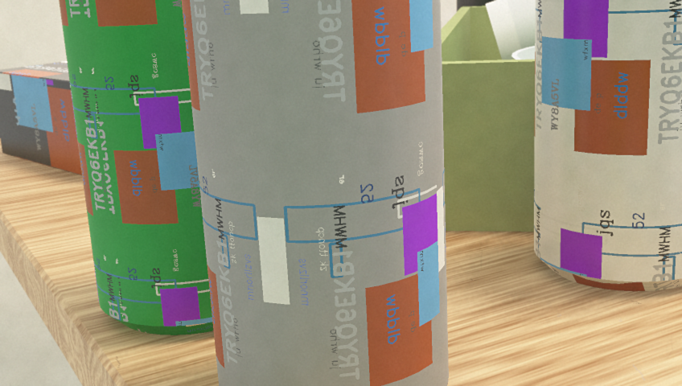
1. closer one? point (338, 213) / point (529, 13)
Point (338, 213)
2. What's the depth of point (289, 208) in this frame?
20.8 centimetres
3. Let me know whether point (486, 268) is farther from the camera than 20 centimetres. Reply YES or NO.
YES
